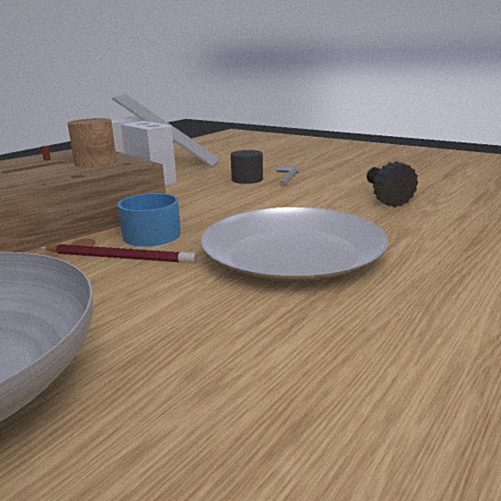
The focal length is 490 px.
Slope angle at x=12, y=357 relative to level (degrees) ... 0
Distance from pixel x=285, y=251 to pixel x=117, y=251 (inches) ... 5.8
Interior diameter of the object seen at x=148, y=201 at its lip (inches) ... 2.0
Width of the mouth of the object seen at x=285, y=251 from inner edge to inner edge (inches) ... 6.1
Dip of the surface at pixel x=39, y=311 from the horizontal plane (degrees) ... 33
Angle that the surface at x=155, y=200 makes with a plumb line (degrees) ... 0
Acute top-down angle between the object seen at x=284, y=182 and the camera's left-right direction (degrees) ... 73
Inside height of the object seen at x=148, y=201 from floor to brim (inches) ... 1.1
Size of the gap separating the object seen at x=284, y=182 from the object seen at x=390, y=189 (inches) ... 4.1
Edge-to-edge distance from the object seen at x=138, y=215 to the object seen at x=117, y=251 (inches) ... 0.9
